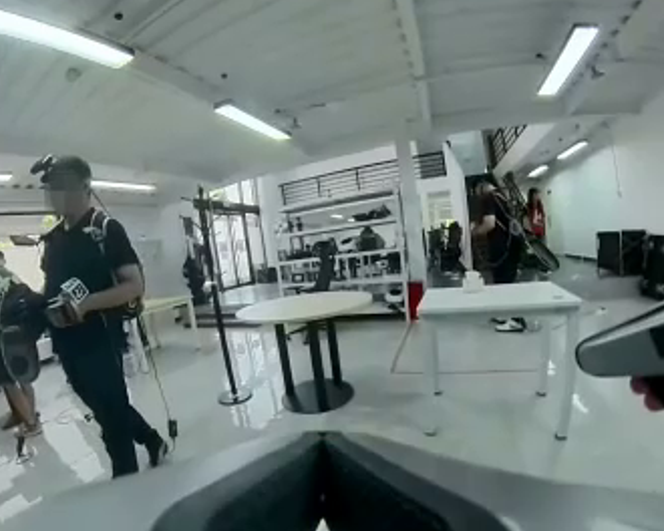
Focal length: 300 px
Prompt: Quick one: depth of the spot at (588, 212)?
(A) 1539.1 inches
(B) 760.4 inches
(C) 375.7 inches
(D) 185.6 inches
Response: (D) 185.6 inches

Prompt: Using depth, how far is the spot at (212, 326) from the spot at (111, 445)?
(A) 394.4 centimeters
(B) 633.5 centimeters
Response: (A) 394.4 centimeters

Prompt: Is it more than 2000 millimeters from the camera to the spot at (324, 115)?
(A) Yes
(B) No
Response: (A) Yes

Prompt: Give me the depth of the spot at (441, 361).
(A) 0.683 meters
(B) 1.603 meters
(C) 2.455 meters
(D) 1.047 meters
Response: (C) 2.455 meters

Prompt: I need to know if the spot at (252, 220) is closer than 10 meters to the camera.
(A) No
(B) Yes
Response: (B) Yes

